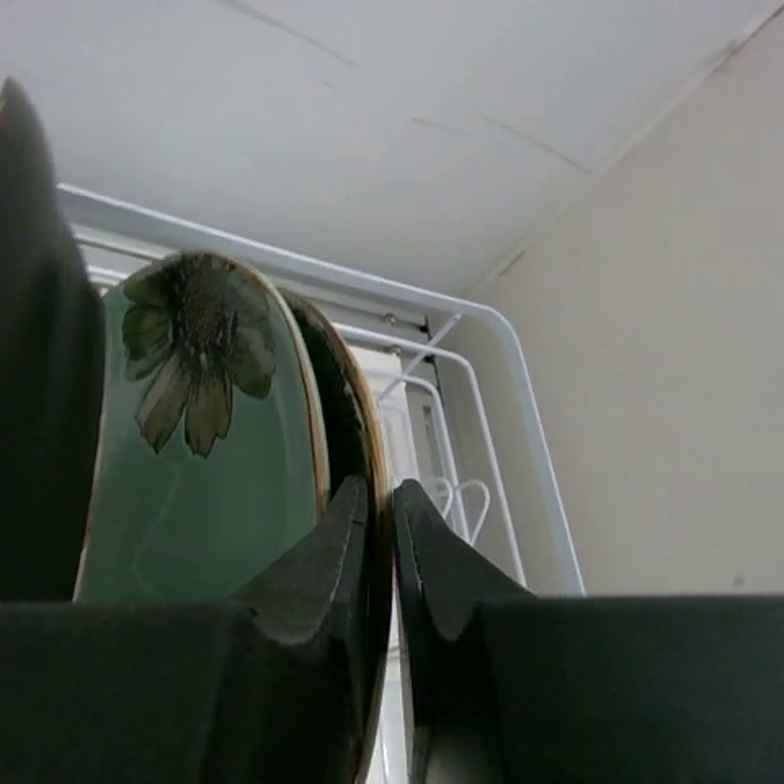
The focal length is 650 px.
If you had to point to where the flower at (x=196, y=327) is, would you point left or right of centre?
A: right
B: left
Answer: B
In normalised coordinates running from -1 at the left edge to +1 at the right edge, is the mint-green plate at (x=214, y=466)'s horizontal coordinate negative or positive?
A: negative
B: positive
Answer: A
